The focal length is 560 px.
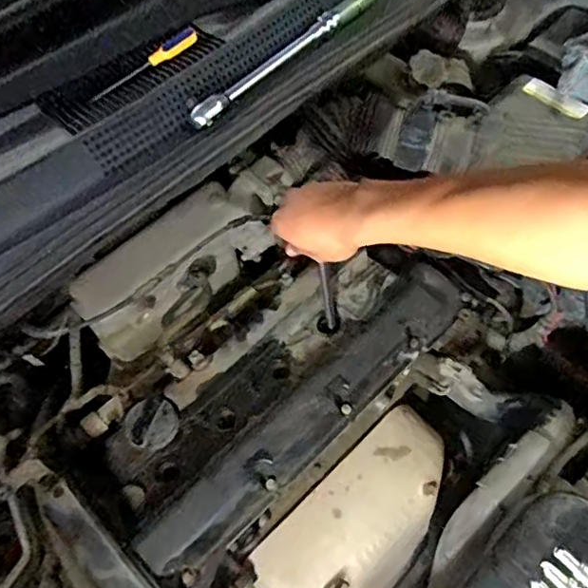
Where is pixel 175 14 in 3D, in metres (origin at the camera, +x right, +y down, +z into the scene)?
(-0.133, -0.313, 0.645)

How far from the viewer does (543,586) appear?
0.465 meters

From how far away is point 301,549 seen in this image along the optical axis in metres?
0.672

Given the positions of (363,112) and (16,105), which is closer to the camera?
(16,105)

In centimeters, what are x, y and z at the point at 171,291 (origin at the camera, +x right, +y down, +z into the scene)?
(-16.4, -0.3, 76.3)

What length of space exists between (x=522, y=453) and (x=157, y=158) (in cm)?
51.1

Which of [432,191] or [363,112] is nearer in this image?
[432,191]

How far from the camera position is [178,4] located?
2.120ft

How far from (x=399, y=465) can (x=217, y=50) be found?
0.557 m

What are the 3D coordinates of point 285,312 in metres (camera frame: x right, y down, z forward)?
(-0.011, 0.024, 0.742)

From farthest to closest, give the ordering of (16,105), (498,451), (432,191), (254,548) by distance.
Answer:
(498,451), (254,548), (16,105), (432,191)

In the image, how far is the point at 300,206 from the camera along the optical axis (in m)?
0.552

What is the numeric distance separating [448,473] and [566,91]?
63.5 centimetres

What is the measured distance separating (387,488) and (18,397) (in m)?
0.548

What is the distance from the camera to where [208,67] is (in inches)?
25.11

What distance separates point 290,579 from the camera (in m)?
0.665

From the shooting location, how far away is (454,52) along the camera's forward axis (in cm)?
92.5

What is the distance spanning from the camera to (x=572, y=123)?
0.800 metres

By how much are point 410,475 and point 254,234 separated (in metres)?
0.383

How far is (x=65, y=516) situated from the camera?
619 mm

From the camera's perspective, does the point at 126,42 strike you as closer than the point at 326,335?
Yes

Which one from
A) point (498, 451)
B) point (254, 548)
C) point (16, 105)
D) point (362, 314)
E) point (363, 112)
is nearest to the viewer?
point (16, 105)

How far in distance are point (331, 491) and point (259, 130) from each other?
0.456 meters
